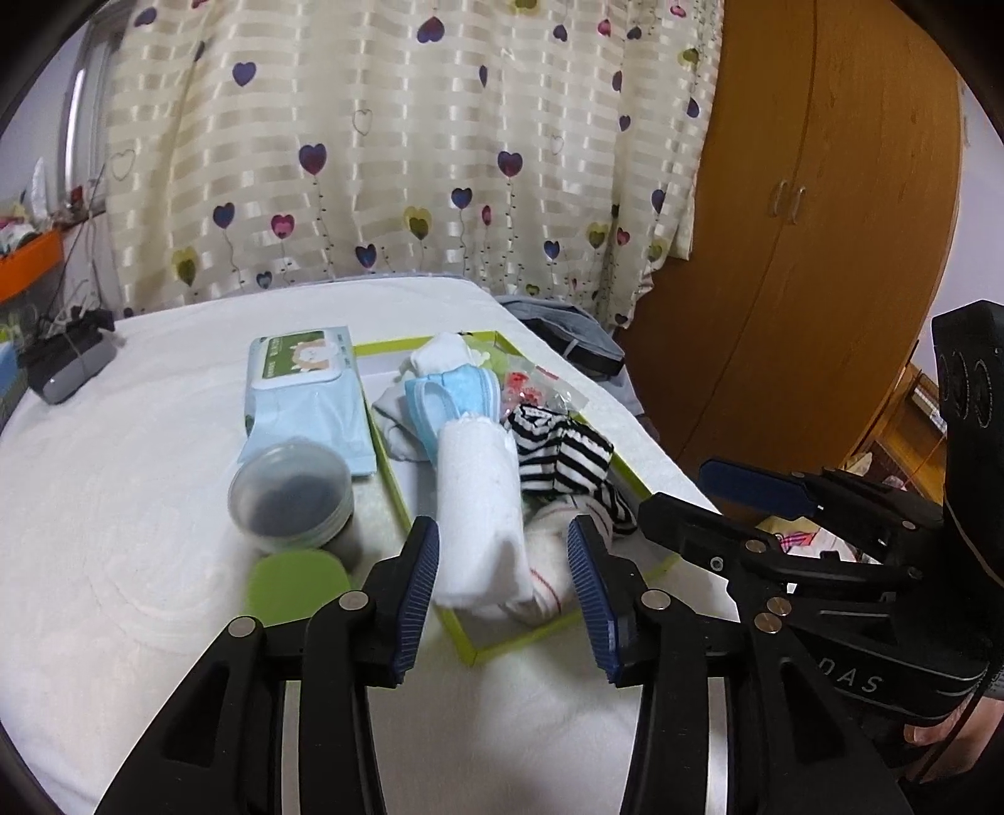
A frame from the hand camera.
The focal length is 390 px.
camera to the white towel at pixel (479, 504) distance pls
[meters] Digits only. 0.176
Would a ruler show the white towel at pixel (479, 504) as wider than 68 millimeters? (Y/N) N.
